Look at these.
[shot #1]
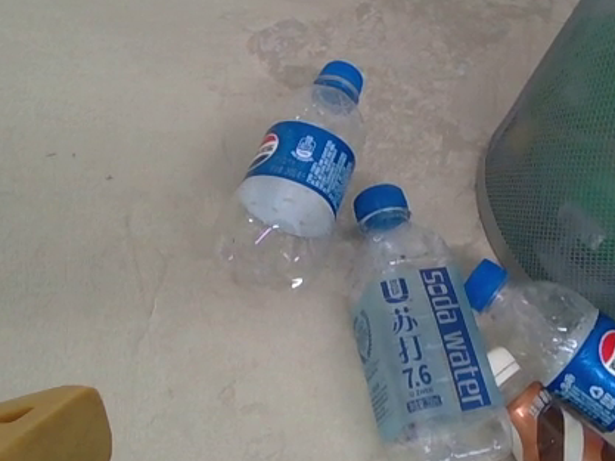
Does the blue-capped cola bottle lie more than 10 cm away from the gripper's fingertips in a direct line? Yep
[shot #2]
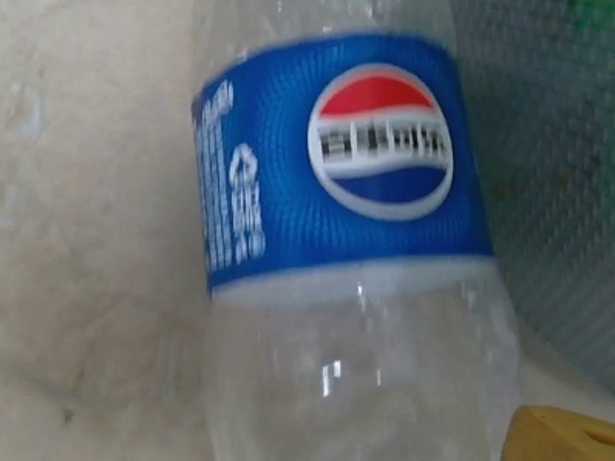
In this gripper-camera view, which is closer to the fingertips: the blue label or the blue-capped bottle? The blue-capped bottle
